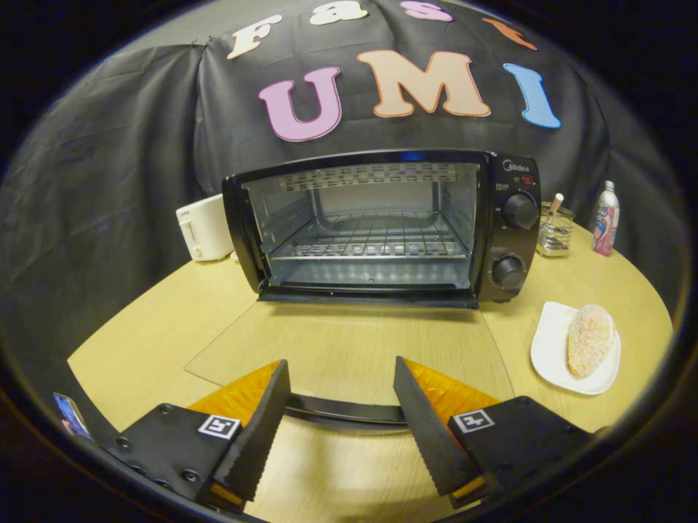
- In this picture, how far from the camera is the worktop seen at <164, 327>, in inches? Roughly is fine. Tell me briefly.
- 11 inches or so.
- In this picture, how far from the camera is point <332, 266>, in inches? Roughly is fine. Tell me briefly.
- 12 inches or so.
- In this picture, how far from the camera is point <324, 230>, in inches? Roughly is fine. Tell me briefly.
- 17 inches or so.
- In this picture, how far from the camera is point <368, 132>, in inches? Roughly is fine. Tell me briefly.
- 24 inches or so.
- In this picture, how far from the camera is point <149, 261>, in inches? Roughly is fine. Tell me briefly.
- 25 inches or so.
